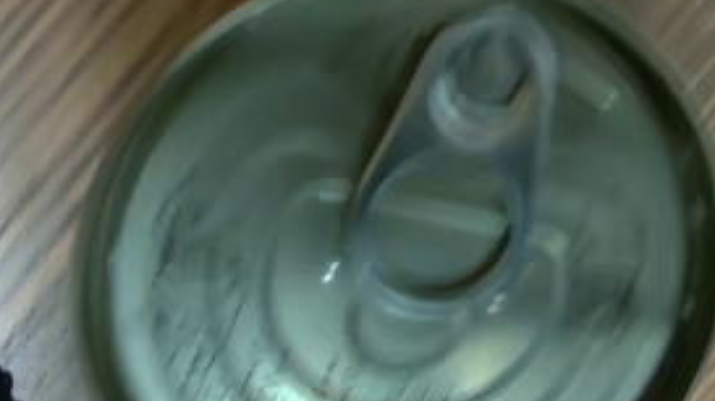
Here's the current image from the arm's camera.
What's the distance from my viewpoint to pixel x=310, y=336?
Pixel x=310, y=336 sits about 105 millimeters away.

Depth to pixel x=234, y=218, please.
I'd estimate 100 millimeters.

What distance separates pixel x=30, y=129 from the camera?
About 121 millimeters from the camera.

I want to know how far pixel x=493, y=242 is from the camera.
Approximately 103 millimeters.

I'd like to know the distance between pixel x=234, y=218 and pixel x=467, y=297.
30 millimeters or so.

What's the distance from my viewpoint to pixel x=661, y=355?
Close to 109 millimeters.

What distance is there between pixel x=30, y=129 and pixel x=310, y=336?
approx 50 millimeters

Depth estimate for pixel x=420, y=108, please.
97 millimeters from the camera.

